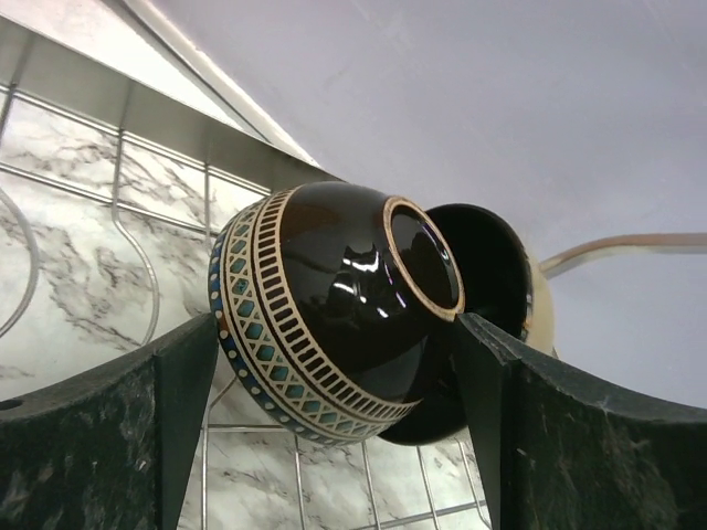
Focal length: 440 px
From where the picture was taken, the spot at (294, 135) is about 36 centimeters away.
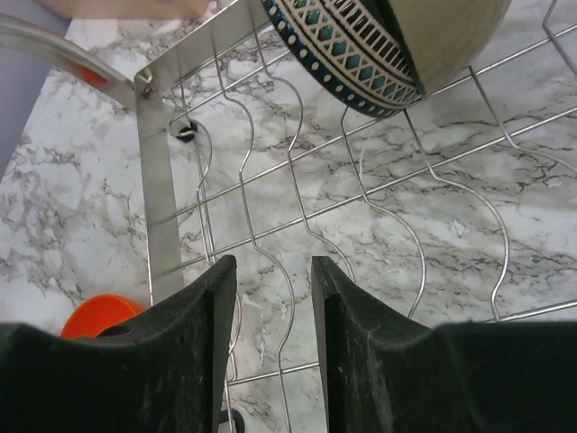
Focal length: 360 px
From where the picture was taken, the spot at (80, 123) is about 45 centimeters away.
